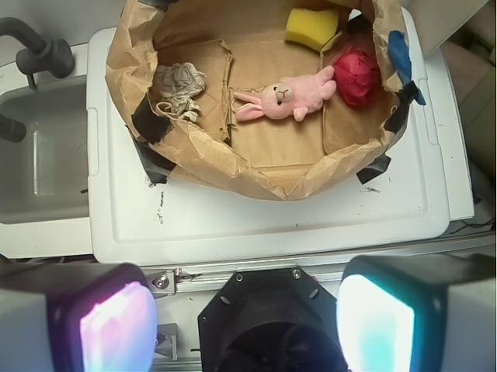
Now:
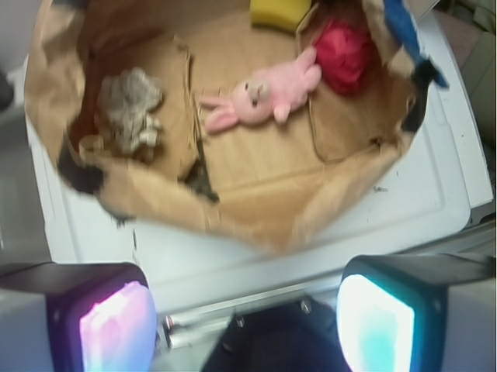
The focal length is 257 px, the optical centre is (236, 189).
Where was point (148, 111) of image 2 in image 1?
[191, 97]
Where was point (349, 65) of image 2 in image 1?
[359, 83]
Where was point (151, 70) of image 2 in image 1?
[198, 66]
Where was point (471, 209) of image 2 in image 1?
[451, 220]
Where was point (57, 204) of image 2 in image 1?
[102, 161]
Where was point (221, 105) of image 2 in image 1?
[252, 100]
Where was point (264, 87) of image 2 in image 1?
[289, 91]
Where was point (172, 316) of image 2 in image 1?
[183, 268]
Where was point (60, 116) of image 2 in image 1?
[139, 84]
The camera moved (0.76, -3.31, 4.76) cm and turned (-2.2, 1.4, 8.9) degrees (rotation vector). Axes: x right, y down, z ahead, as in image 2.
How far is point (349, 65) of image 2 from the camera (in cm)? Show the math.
In image 1: (359, 83)
Lens distortion: too large to triangulate
Estimated depth: about 19.9 cm
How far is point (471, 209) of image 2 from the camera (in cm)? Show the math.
In image 1: (451, 220)
Lens distortion: too large to triangulate
Estimated depth: about 23.7 cm
